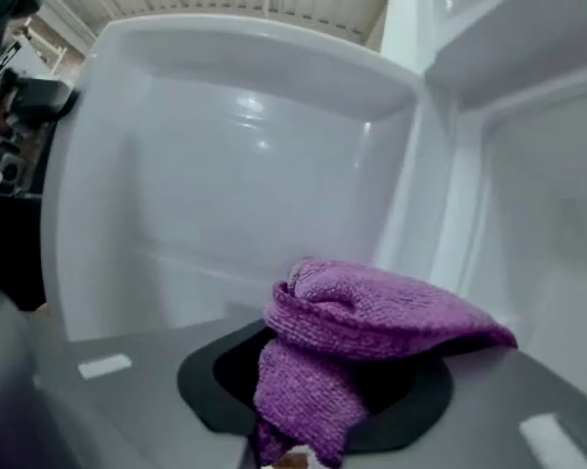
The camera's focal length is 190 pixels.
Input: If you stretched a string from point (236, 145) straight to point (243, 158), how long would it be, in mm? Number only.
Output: 12
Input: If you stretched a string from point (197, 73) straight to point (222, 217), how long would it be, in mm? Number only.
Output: 123
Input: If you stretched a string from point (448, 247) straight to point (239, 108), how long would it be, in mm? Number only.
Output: 178
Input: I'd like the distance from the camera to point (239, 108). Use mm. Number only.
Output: 132
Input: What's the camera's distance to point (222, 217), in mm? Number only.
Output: 145
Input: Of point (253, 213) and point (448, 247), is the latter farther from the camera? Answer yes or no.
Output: No
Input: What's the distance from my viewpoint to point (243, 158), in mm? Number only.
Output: 138
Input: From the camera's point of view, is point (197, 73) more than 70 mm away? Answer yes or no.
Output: Yes
